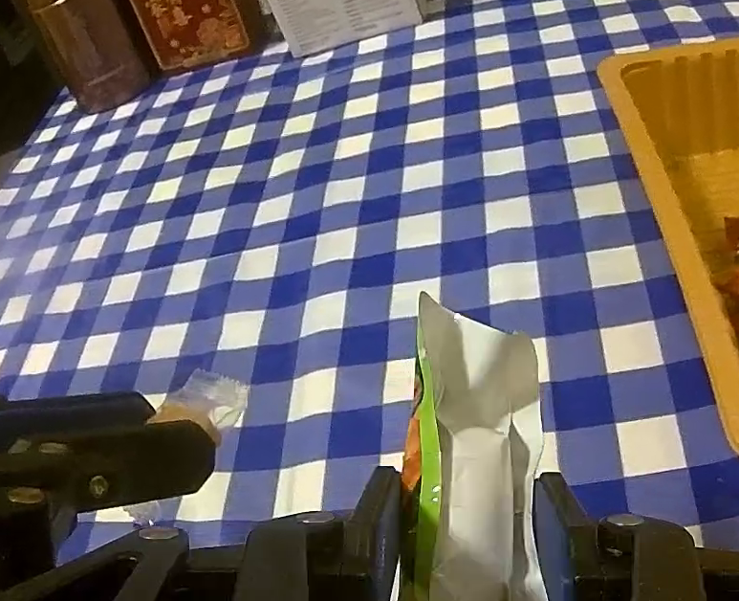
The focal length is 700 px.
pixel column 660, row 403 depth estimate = 12 in
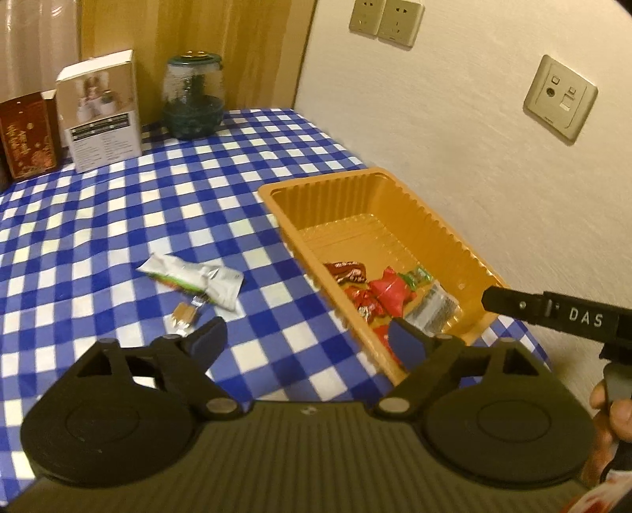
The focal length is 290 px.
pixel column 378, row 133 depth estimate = 20 in
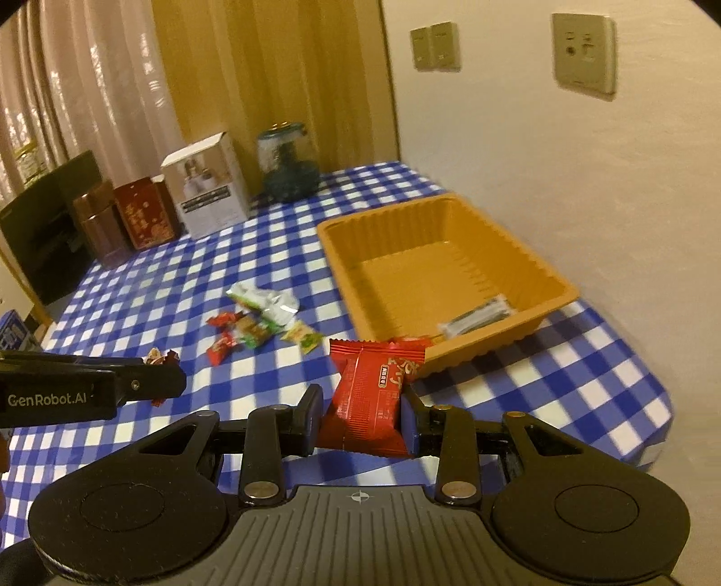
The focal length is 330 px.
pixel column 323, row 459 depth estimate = 10 in
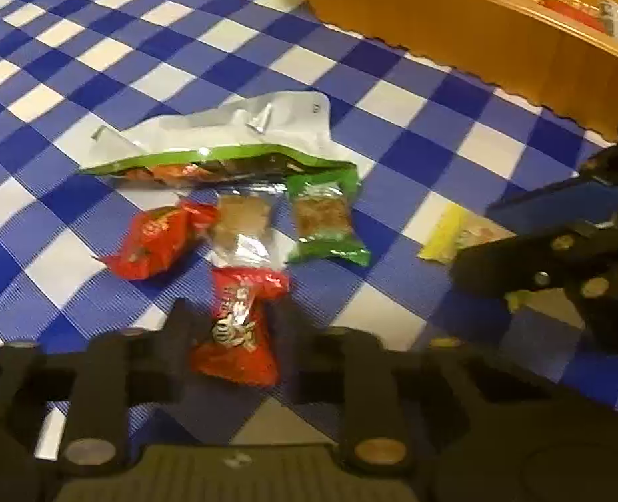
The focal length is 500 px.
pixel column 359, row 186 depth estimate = 8 in
